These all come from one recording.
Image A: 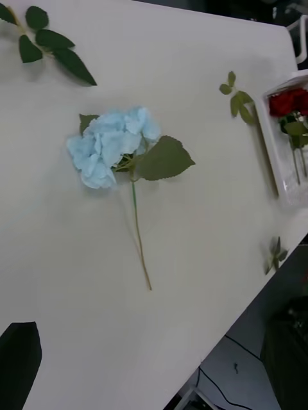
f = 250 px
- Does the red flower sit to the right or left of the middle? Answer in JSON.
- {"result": "right"}
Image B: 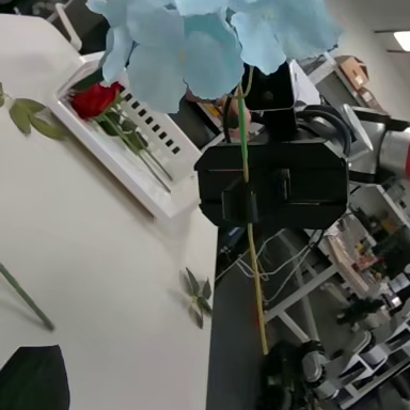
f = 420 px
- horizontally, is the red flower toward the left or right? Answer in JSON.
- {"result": "left"}
